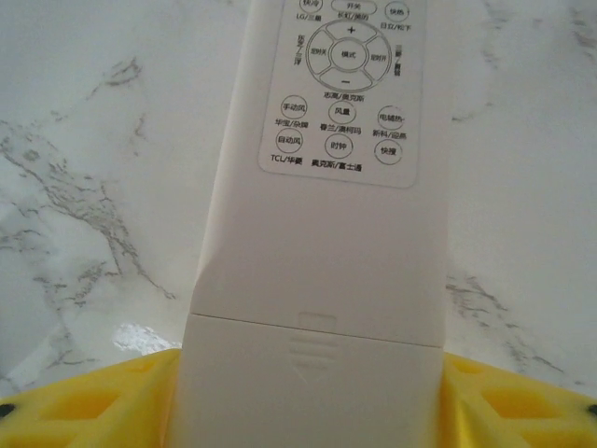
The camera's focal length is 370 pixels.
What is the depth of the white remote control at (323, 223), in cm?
8.1
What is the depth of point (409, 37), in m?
0.090
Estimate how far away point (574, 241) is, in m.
0.113
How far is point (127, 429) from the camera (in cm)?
6.2
